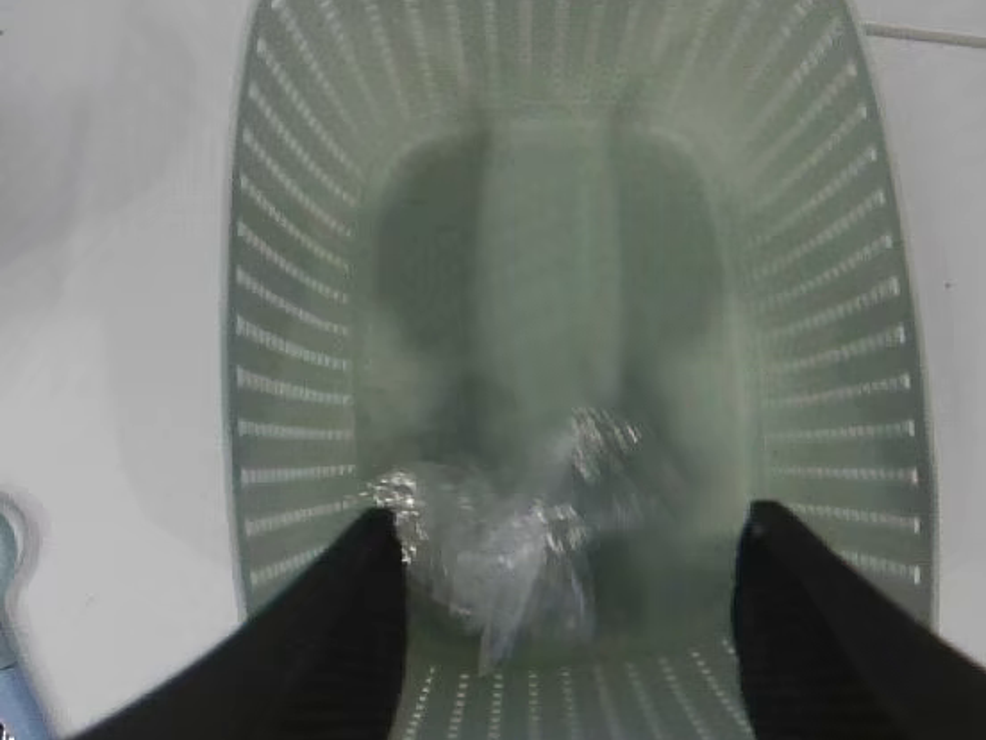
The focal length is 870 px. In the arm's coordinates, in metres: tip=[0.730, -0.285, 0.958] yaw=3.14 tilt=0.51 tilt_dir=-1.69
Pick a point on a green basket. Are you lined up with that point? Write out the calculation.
Green basket: pixel (842, 220)
Where the gripper would land: (527, 467)
Error right in the image ≈ 0.084 m
Error up in the image ≈ 0.067 m
Image right, in the arm's axes = (cos(yaw), sin(yaw)) = (cos(3.14), sin(3.14)) = (-1.000, 0.002)
Image up, in the arm's axes = (-sin(yaw), cos(yaw)) = (-0.002, -1.000)
Move = error right × image right + error up × image up = 0.084 × (-1.000, 0.002) + 0.067 × (-0.002, -1.000) = (-0.084, -0.067) m
Goal = tip + move = (0.730, -0.285) + (-0.084, -0.067) = (0.646, -0.352) m
Distance to move = √((-0.084)² + (-0.067)²) = 0.107 m
Lined up (within 0.02 m)? 0.107 ≥ 0.02, so no
